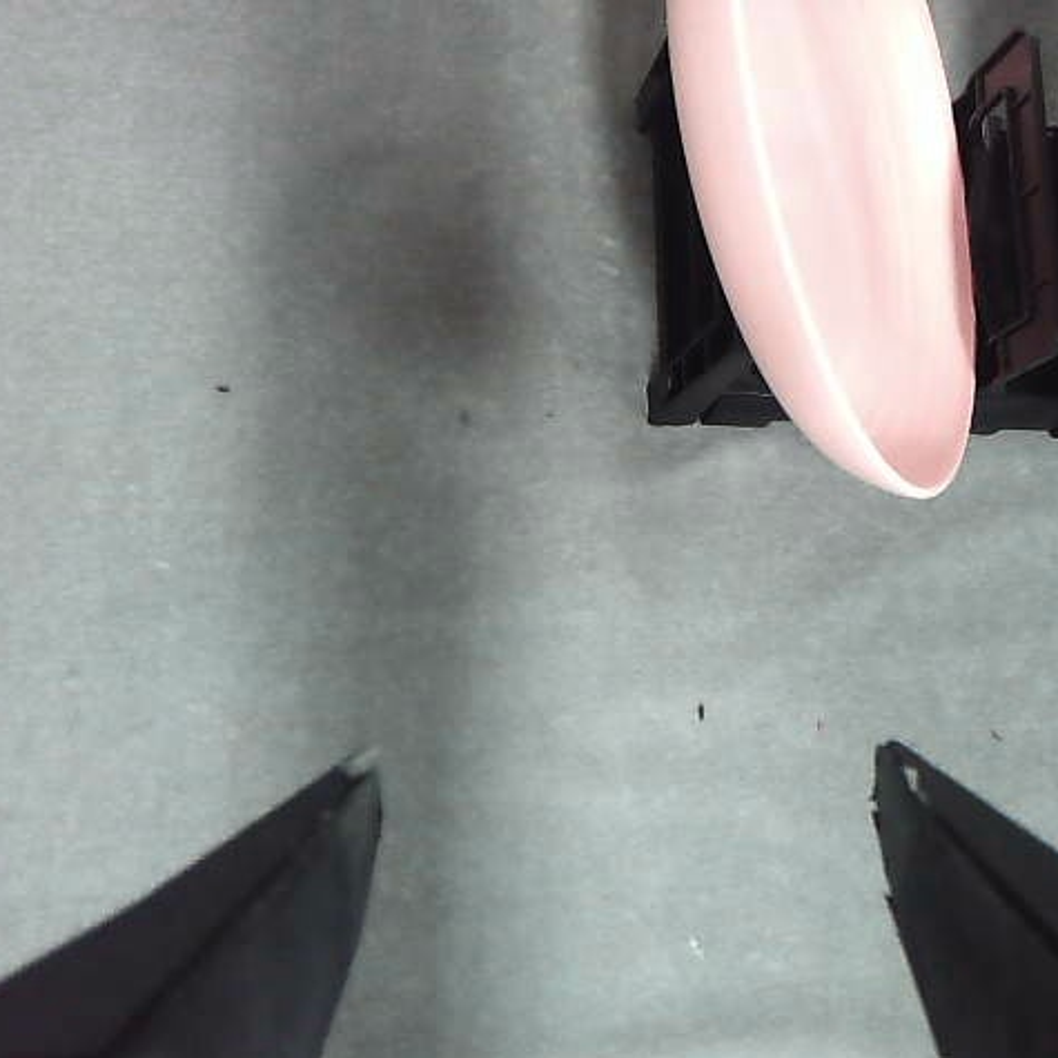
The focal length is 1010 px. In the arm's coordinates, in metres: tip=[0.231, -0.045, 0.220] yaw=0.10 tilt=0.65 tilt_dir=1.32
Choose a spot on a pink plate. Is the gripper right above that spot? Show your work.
Pink plate: at (816, 101)
Going straight down, the gripper lands at: (470, 787)
Offset right in the image ≈ 0.090 m
Offset up in the image ≈ 0.205 m
Image right, in the arm's axes = (cos(yaw), sin(yaw)) = (cos(0.10), sin(0.10)) = (0.995, 0.100)
Image up, in the arm's axes = (-sin(yaw), cos(yaw)) = (-0.100, 0.995)
Move = offset right × image right + offset up × image up = 0.090 × (0.995, 0.100) + 0.205 × (-0.100, 0.995) = (0.069, 0.213) m
New position = tip + move = (0.231, -0.045) + (0.069, 0.213) = (0.300, 0.168) m
Length of the move = √(0.069² + 0.213²) = 0.224 m
Lined up (within 0.02 m)? 0.224 ≥ 0.02, so no
